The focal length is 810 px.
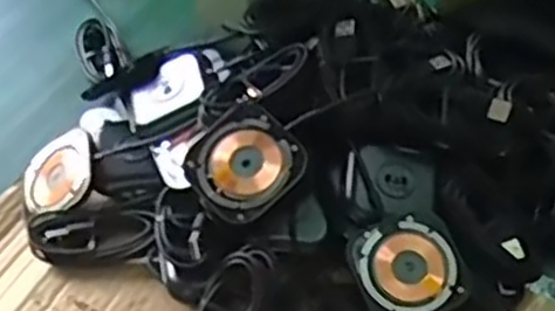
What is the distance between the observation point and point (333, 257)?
0.470 meters

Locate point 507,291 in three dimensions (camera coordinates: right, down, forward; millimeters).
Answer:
(134, 79, 461)

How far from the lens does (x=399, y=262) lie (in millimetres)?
446

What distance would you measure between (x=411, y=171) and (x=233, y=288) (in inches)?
4.95

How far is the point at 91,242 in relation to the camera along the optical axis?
0.484 meters

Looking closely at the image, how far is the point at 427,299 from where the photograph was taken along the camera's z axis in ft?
1.428

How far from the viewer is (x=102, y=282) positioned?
48.1cm

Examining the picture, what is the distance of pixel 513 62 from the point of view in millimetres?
587

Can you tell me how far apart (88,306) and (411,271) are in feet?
0.615

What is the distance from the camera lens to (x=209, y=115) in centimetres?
49.0

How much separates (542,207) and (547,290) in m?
0.057

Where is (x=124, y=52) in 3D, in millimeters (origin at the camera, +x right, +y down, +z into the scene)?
(-115, -77, 633)

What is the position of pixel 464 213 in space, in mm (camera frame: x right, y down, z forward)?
(108, 34, 465)

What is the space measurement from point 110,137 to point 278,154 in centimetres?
13.4

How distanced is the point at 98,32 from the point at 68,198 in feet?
0.613

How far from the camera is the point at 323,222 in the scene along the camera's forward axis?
0.483 m

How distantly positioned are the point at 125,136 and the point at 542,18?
355 millimetres

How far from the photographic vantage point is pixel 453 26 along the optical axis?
0.604 meters
